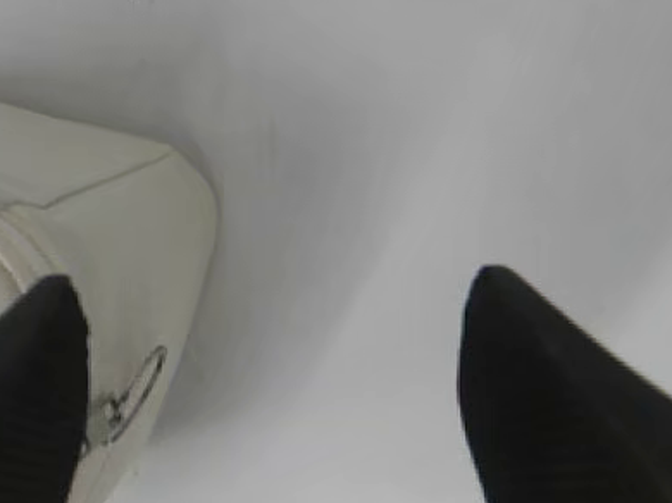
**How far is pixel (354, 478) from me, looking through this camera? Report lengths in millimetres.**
Around 325 millimetres.

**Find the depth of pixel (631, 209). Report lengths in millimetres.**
About 293 millimetres from the camera.

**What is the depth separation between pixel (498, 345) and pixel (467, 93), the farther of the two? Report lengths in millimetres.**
188 millimetres behind.

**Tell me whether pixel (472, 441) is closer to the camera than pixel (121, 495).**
yes

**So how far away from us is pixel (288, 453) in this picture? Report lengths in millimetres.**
328 millimetres.

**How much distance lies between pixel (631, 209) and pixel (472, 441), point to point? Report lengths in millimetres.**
approx 194 millimetres

